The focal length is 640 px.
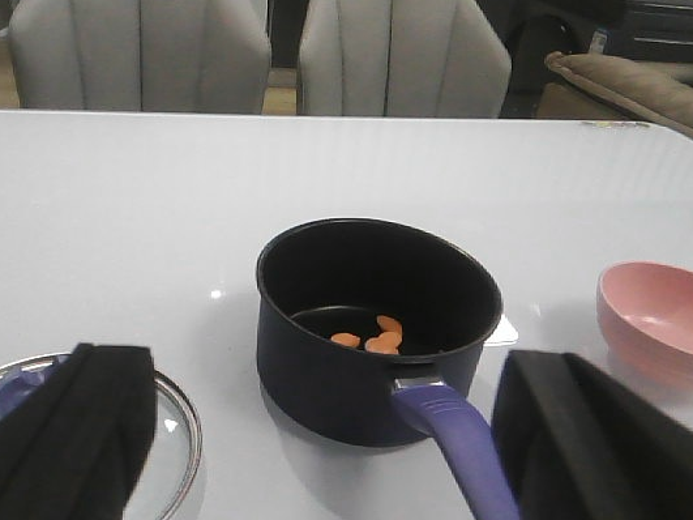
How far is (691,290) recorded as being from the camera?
0.571 m

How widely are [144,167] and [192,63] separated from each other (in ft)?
1.867

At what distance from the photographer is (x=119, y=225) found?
0.623 m

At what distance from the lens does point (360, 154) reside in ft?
2.802

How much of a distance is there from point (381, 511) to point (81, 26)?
1065mm

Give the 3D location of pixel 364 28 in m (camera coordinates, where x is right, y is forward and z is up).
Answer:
(0.037, 1.313, 0.475)

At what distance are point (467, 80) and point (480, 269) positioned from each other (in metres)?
0.990

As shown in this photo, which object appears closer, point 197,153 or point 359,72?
point 197,153

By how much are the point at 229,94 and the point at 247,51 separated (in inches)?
3.57

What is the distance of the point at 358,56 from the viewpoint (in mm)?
1322

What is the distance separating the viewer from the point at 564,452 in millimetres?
88

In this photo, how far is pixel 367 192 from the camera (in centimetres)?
75.9

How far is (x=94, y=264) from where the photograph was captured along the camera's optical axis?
0.563 m

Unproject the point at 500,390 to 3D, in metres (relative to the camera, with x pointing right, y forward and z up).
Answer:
(0.026, 0.112, -0.022)

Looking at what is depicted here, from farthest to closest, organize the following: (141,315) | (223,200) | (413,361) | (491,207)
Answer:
(491,207) > (223,200) > (141,315) > (413,361)

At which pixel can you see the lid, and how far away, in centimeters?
(171,460), 40.4 centimeters

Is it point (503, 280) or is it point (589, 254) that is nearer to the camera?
point (503, 280)

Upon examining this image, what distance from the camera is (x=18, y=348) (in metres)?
0.465
